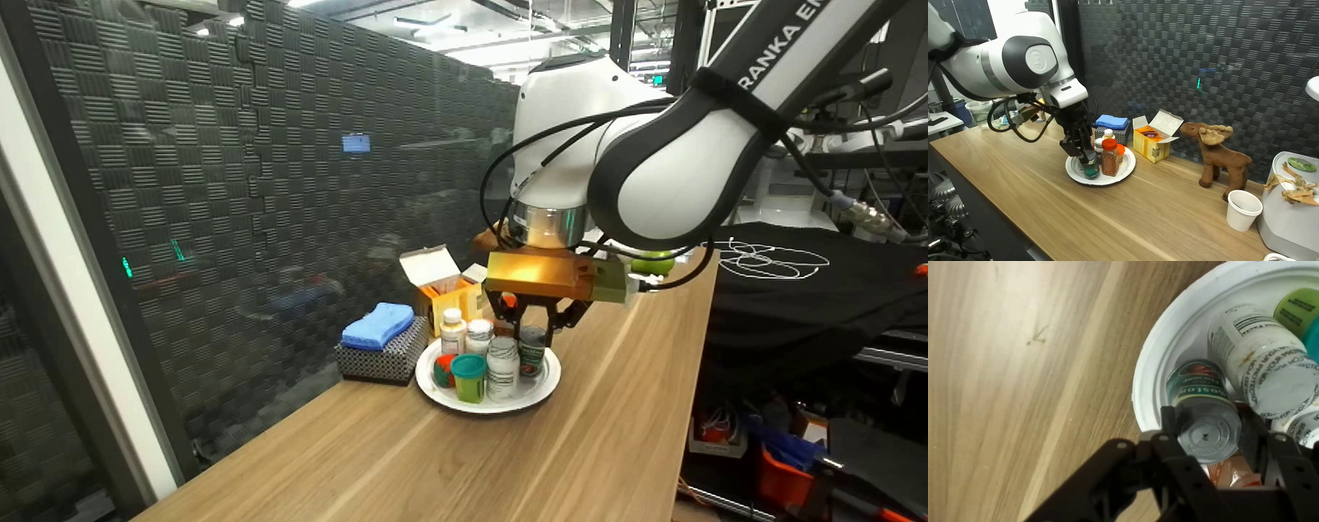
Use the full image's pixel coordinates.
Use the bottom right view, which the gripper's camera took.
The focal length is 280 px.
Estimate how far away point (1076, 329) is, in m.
0.211
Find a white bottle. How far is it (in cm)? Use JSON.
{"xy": [1268, 362], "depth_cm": 14.8}
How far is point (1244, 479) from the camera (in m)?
0.177
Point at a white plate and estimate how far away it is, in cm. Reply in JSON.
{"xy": [1148, 381], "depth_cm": 21.7}
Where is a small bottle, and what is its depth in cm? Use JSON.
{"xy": [1209, 434], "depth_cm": 15.9}
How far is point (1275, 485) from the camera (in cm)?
10.3
